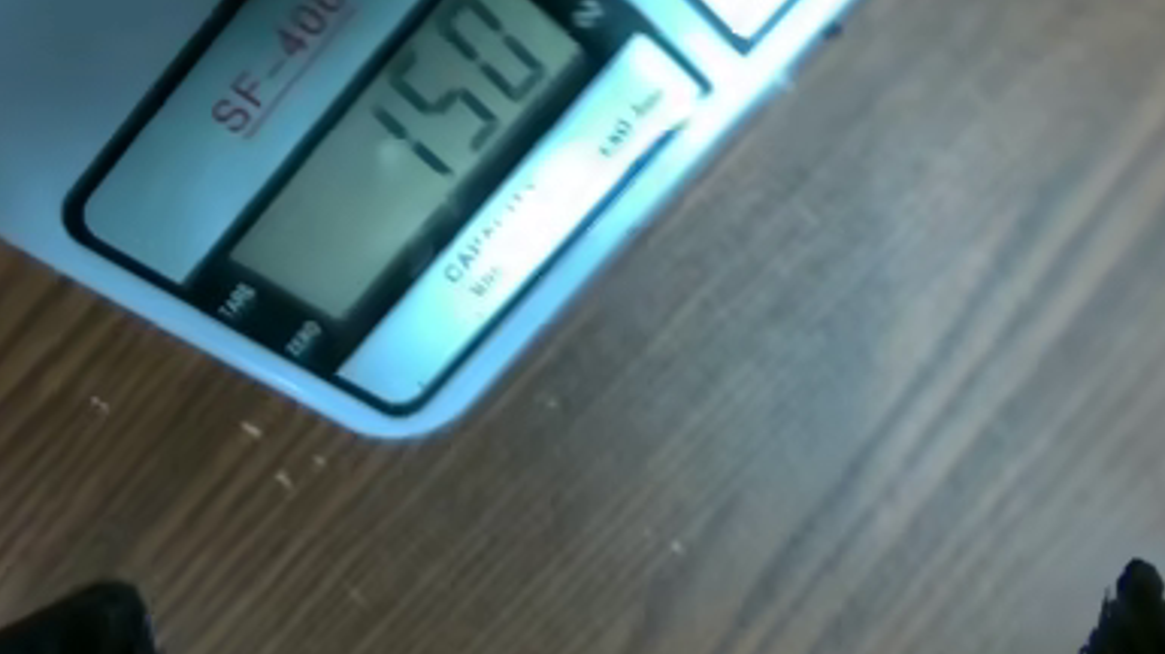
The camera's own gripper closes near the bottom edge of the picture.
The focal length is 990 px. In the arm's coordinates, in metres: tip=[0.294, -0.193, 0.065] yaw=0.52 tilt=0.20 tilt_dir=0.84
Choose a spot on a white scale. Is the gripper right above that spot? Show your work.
White scale: at (28, 16)
Going straight down, the gripper lands at: (550, 322)
Gap right in the image ≈ -0.060 m
Gap up in the image ≈ 0.054 m
Image right, in the arm's axes = (cos(yaw), sin(yaw)) = (cos(0.52), sin(0.52)) = (0.868, 0.497)
Image up, in the arm's axes = (-sin(yaw), cos(yaw)) = (-0.497, 0.868)
Move = gap right * image right + gap up * image up = -0.060 * (0.868, 0.497) + 0.054 * (-0.497, 0.868) = (-0.079, 0.017) m
Target = tip + move = (0.294, -0.193) + (-0.079, 0.017) = (0.215, -0.176) m
Length of the move = sqrt((-0.079)^2 + 0.017^2) = 0.081 m
Lined up (within 0.02 m)? 0.081 >= 0.02, so no
